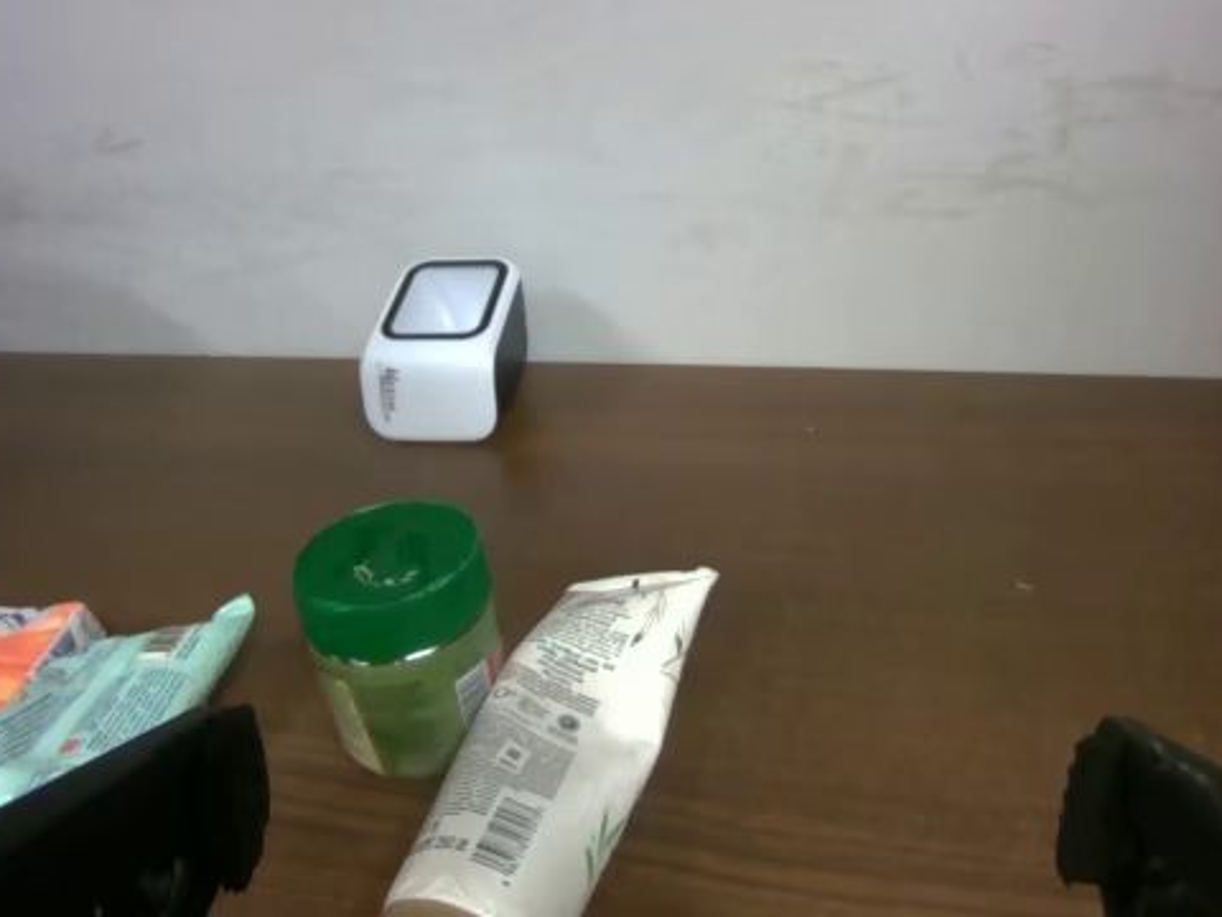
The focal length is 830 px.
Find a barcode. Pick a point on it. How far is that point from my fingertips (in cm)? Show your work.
Where the fingertips would meet: pixel (650, 759), depth ≈ 9.5 cm
Barcode: pixel (515, 818), depth ≈ 23.9 cm
Forward = object depth - fingertip depth = 23.9 - 9.5 = 14.4 cm
Right of the fingertips ≈ -3.9 cm
Down from the fingertips ≈ 7.1 cm
Distance = √(forward² + right² + down²) = √(14.4² + (-3.9)² + 7.1²) = 16.5 cm
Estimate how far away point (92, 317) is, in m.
0.718
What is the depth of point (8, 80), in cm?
62.5
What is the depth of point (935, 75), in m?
0.512
